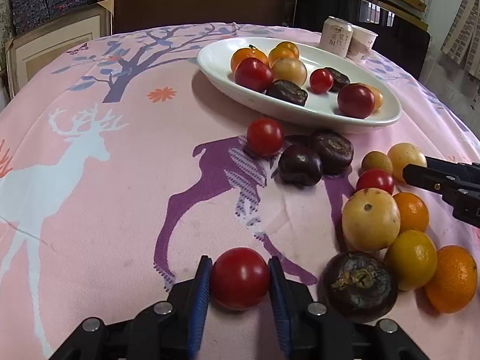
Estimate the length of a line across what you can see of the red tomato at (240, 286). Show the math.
Actual span: about 3.0 cm
Edge pixels: (240, 247), (240, 310)
Apparent span = 310 - 247 = 63 px
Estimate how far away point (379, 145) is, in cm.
22.2
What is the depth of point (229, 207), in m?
0.156
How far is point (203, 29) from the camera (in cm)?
43.3
